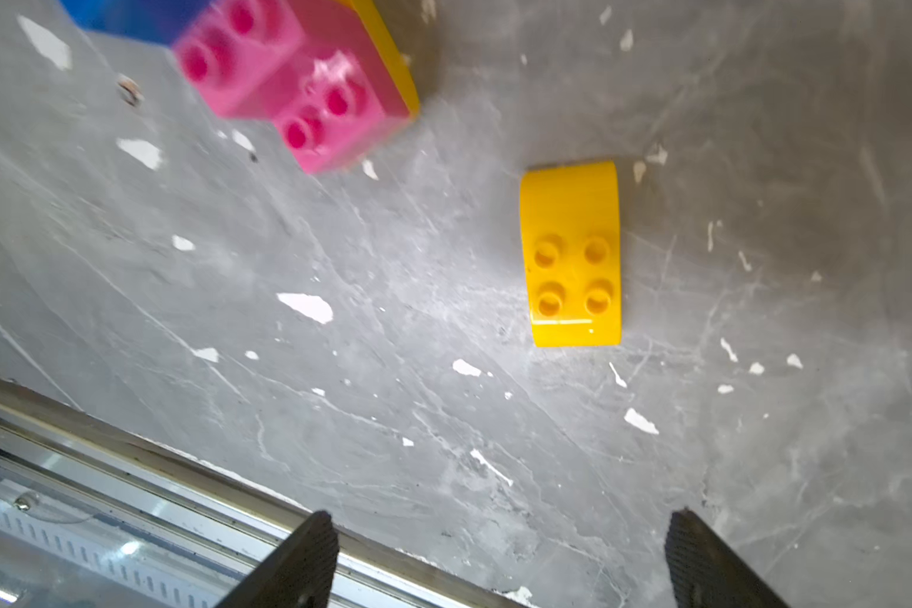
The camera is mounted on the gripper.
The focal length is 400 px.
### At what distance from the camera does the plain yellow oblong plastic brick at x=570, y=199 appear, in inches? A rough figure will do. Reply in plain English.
The estimated depth of the plain yellow oblong plastic brick at x=570, y=199 from the camera is 5 in.

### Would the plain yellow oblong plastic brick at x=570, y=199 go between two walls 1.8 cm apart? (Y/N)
N

